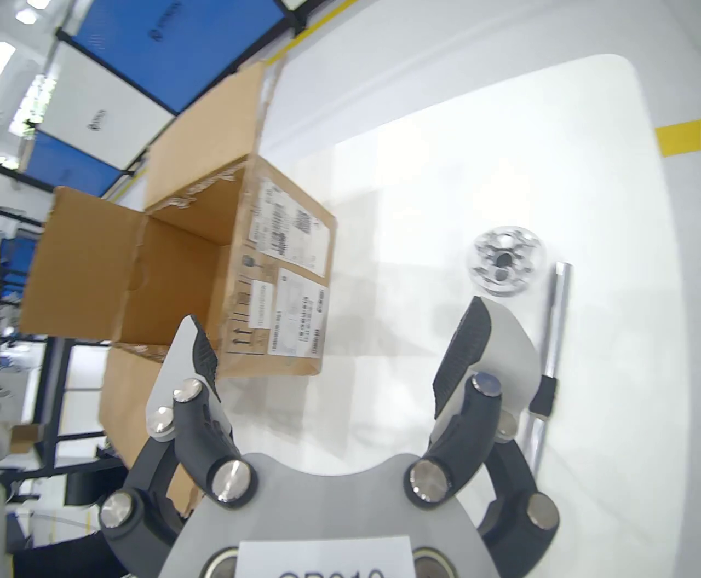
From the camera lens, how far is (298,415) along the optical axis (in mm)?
384

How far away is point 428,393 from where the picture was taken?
0.291 metres

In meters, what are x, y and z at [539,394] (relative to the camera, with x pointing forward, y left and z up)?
(0.219, -0.172, -0.084)

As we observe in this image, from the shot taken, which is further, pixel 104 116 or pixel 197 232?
pixel 104 116

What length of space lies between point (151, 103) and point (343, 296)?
10.109 feet

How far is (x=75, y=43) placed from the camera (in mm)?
1721

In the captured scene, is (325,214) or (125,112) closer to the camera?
(325,214)

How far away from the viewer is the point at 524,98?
285 mm

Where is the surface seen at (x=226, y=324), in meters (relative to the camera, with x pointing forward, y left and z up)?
(0.260, 0.107, -0.029)

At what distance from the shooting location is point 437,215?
0.322 metres

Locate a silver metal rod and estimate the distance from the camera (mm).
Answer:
[555,317], 230 mm

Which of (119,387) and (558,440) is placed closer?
(558,440)

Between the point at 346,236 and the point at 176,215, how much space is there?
0.296m

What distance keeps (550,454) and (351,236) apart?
32.3 centimetres

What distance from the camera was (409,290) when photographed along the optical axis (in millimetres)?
325

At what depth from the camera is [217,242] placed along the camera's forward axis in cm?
54.2

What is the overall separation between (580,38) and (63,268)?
1.581m

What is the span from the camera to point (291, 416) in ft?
1.280
